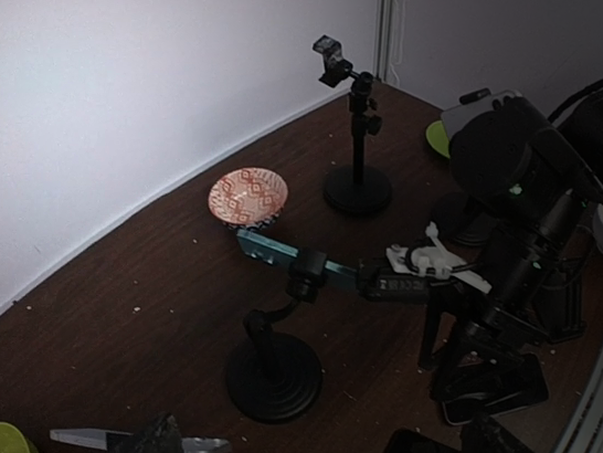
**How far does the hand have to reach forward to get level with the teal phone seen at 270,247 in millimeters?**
227 millimeters.

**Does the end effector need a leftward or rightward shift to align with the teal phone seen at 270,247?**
Left.

